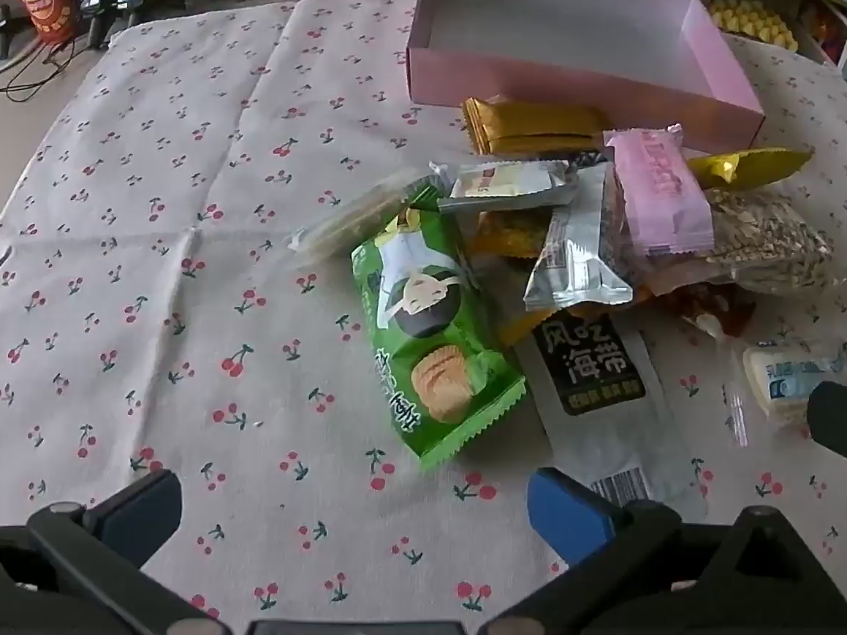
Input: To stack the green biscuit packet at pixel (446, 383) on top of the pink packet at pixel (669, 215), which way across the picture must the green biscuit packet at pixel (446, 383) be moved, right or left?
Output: right
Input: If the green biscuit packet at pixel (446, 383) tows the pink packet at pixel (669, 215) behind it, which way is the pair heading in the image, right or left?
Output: left
